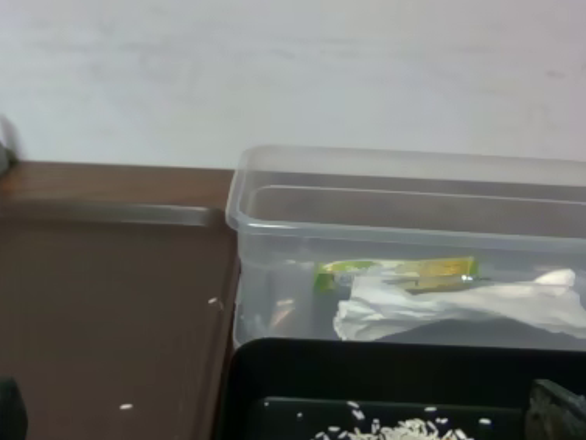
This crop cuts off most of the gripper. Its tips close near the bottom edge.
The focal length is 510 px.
1. tcp to the black tray @ [293, 375] along the approach axis, how far
~171 mm
